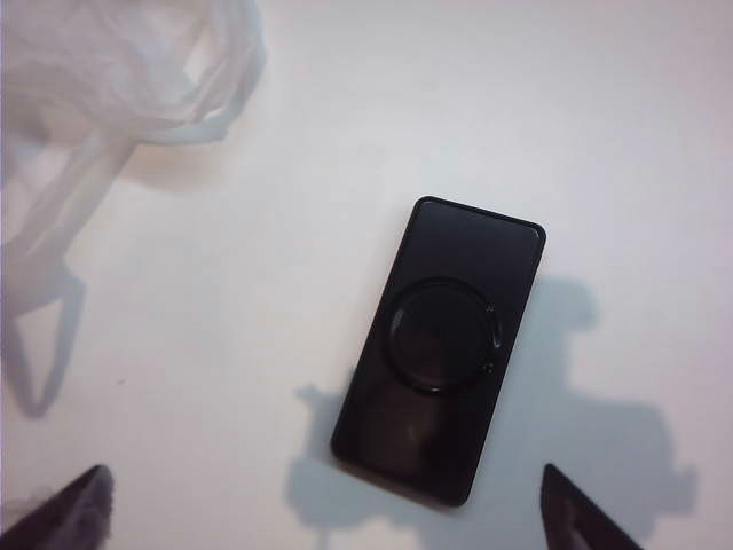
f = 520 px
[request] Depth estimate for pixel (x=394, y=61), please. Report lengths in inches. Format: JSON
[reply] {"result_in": 12.6}
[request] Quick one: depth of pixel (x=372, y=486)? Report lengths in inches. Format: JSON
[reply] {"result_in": 10.3}
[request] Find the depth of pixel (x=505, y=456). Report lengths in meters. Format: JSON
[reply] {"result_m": 0.255}
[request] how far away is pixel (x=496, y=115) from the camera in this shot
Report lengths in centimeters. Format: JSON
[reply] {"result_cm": 29.9}
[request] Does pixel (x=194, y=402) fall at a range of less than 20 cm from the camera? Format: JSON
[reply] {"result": false}
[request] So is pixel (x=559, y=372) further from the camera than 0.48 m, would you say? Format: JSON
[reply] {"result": false}
